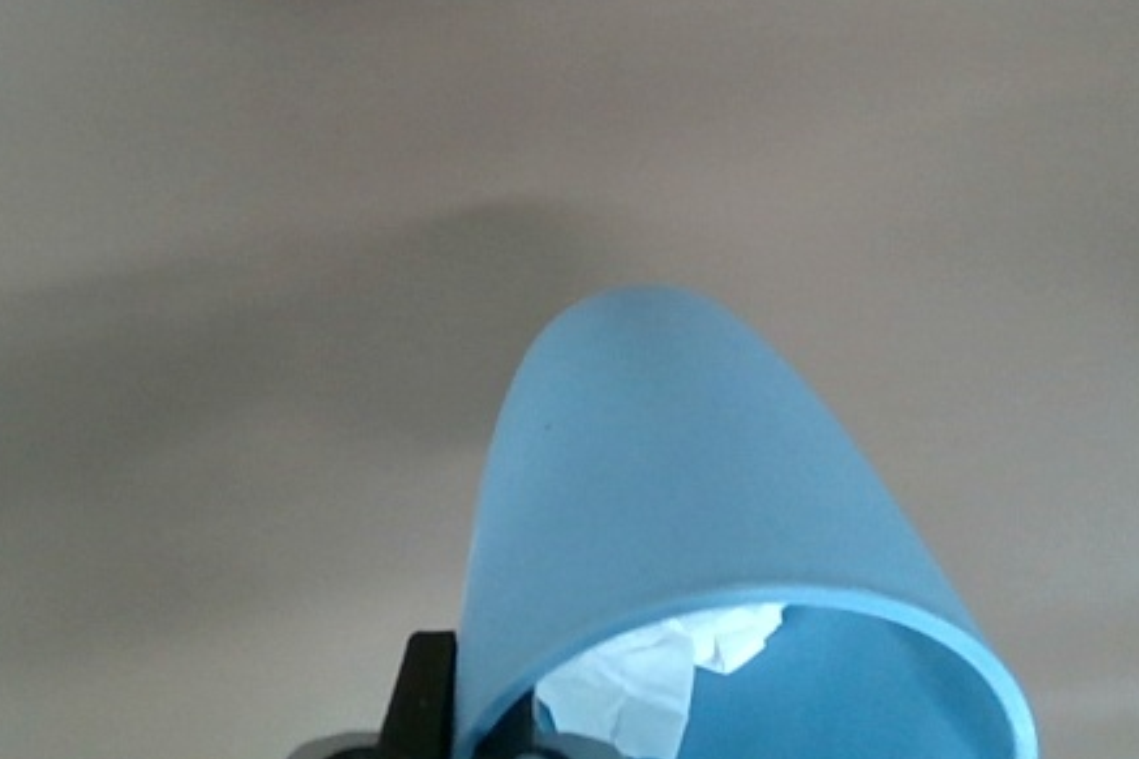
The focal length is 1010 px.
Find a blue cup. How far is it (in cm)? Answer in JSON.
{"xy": [671, 478], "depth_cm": 14.7}
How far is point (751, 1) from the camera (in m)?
0.304
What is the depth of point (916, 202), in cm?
35.4
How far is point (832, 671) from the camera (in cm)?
18.8
